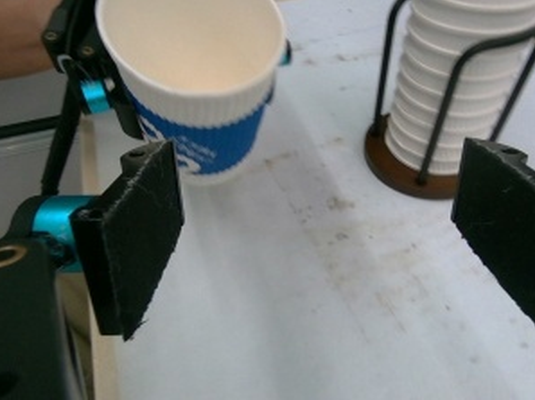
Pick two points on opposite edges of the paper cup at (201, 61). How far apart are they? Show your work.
Real size: about 6.6 cm
Opposite edges: (132, 93), (283, 26)
Size in pixels = sqrt((283 - 132)^2 + (93 - 26)^2) = 165 px
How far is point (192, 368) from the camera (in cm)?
22.3
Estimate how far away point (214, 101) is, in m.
0.145
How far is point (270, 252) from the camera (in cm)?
27.6
